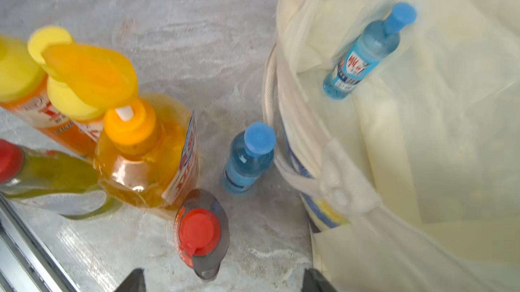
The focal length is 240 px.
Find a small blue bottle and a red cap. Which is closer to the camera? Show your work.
Small blue bottle: pixel (368, 51), depth ~ 33.7 cm
Red cap: pixel (200, 232), depth ~ 16.1 cm
Compare the depths: 16.1 < 33.7
Closer to the camera: red cap
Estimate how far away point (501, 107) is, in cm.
25.6
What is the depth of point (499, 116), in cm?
25.7
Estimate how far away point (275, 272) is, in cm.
34.7
